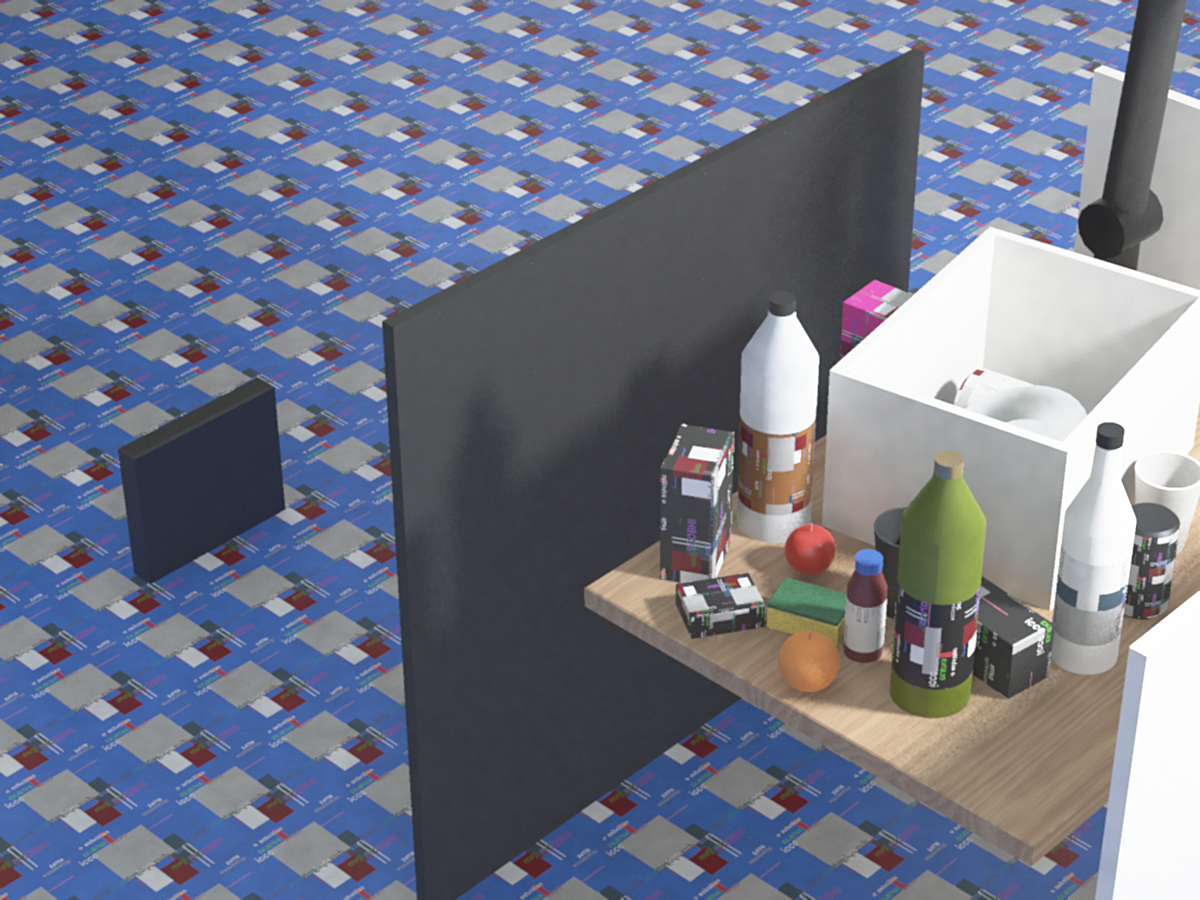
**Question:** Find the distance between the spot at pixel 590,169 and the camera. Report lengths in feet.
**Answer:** 17.8 feet

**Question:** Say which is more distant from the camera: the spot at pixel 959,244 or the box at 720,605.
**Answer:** The spot at pixel 959,244

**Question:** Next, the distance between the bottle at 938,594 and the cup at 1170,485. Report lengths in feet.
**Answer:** 1.6 feet

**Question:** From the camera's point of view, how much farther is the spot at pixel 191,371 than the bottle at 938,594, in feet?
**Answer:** 6.7 feet

